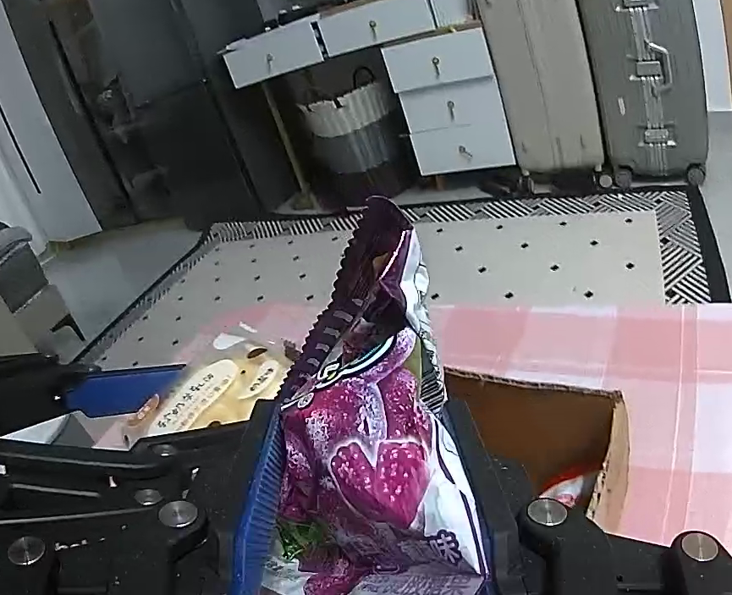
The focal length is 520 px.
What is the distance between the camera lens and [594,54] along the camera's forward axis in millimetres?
1552

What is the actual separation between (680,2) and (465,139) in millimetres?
1018

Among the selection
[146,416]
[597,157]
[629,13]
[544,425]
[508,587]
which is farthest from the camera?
[597,157]

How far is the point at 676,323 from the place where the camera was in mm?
416

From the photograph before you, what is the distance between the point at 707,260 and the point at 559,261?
46.8 centimetres

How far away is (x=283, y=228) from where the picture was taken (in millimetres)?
2351

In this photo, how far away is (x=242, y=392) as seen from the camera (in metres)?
0.163

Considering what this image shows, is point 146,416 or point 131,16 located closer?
point 146,416

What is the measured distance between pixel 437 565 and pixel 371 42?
203.8 cm

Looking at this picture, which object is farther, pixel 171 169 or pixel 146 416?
pixel 171 169

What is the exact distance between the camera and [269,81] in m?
2.226

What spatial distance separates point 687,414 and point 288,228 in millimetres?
2126

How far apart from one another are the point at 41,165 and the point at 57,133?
0.347 meters

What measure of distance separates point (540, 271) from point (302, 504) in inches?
59.47

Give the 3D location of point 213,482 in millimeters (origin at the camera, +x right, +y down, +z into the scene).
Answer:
(-28, 34, 88)

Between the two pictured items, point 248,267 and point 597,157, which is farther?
point 248,267

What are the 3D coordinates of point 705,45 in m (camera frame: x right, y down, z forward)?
(1.475, -1.081, 1.701)

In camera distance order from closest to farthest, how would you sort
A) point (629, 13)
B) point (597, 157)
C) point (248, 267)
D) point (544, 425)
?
point (544, 425) < point (629, 13) < point (597, 157) < point (248, 267)

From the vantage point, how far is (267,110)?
7.775 ft

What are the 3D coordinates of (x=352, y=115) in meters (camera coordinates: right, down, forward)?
(-0.056, -0.763, 2.093)

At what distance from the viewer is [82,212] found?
3214 mm

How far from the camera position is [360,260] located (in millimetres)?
130

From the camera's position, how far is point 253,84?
7.562 feet
